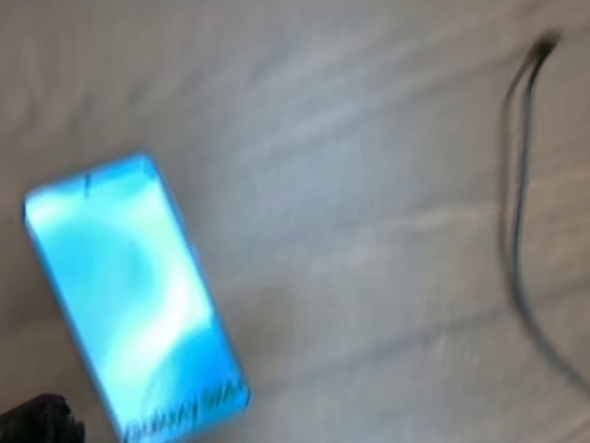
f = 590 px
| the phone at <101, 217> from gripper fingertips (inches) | 10.4 |
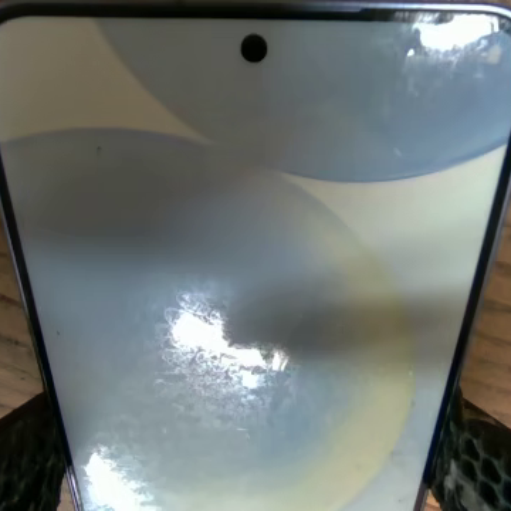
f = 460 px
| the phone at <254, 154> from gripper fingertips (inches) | 2.3 |
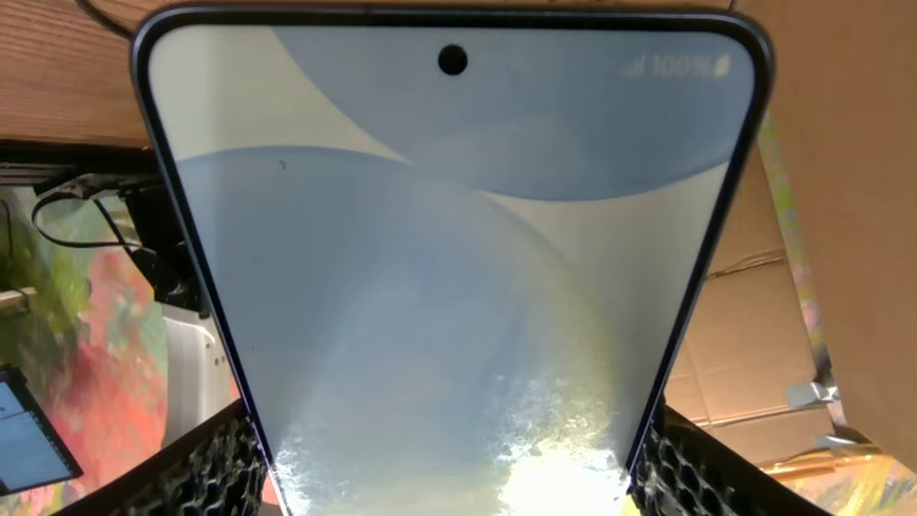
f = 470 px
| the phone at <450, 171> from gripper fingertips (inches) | 2.2 |
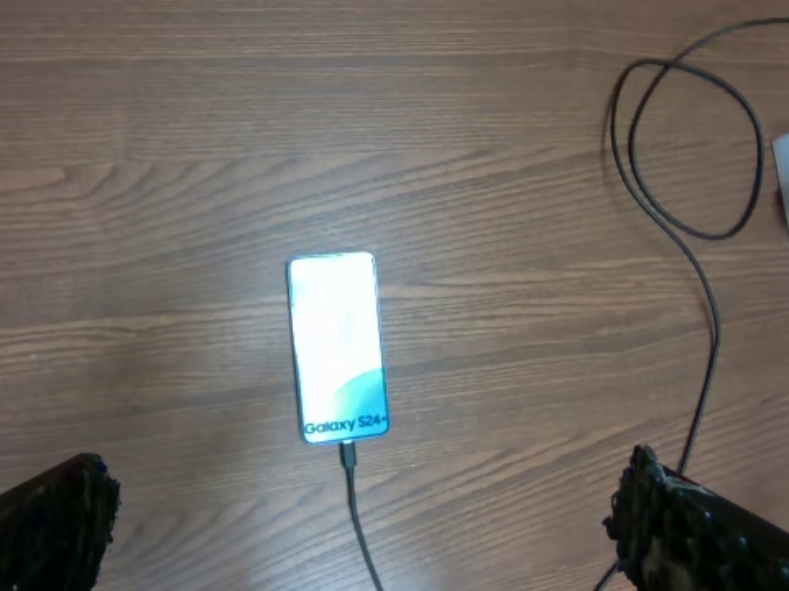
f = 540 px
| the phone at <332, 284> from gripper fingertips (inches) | 14.4 |
